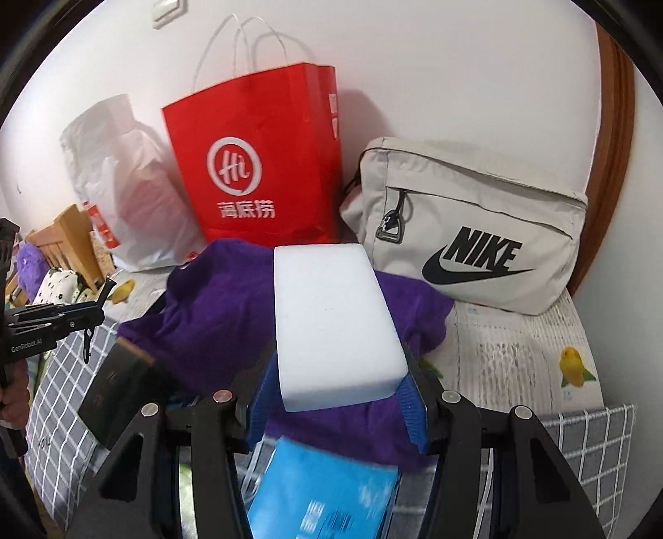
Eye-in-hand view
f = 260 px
Q1. 5 inches of clearance, enough for the white sponge block? Answer yes or no.
A1. Yes

Q2. Give me the range from the camera to the purple towel @ <215, 324>.
A2. About 11.7 inches

Q3. Who's farther from the camera here, the white sponge block or the Nike pouch?
A3. The Nike pouch

Q4. Estimate depth: the blue tissue pack.
A4. About 4.8 inches

